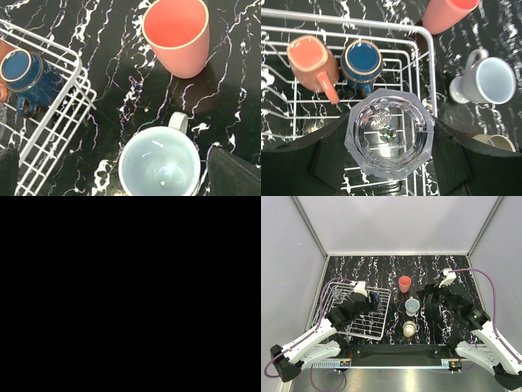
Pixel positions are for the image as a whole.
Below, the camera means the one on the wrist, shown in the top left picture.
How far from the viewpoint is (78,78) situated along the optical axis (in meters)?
0.534

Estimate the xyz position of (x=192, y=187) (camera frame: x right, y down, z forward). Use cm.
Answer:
(6.1, 8.8, 32.5)

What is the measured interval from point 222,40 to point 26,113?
0.986ft

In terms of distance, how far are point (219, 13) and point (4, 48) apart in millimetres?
320

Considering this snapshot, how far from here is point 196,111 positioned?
45.5cm

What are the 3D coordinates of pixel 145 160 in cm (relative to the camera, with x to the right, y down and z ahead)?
(1.7, 7.3, 38.2)

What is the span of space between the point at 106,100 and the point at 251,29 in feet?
0.754

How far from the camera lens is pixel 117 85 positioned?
507mm

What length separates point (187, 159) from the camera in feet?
1.210

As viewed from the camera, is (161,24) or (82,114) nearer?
(161,24)

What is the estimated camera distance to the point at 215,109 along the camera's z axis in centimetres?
44.8

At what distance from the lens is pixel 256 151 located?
412mm

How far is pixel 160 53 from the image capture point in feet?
1.308

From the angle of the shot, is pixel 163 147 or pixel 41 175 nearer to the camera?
pixel 163 147

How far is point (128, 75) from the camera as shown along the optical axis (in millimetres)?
508

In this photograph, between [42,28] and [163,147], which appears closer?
[163,147]

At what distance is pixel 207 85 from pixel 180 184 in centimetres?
14.5

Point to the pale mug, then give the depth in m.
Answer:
[160,168], 0.408 m
